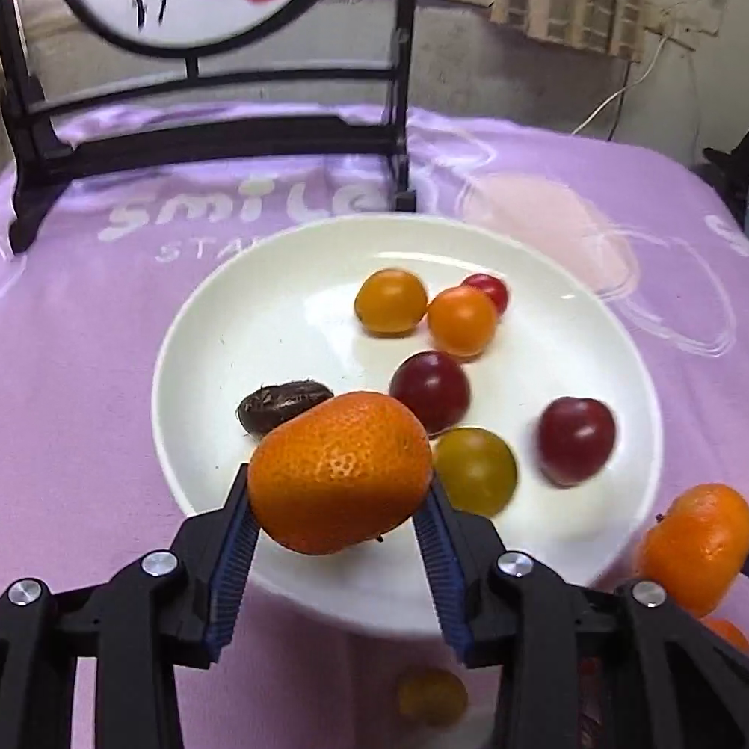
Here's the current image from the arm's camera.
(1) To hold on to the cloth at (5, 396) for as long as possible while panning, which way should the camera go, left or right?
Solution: left
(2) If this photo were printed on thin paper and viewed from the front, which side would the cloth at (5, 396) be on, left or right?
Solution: left
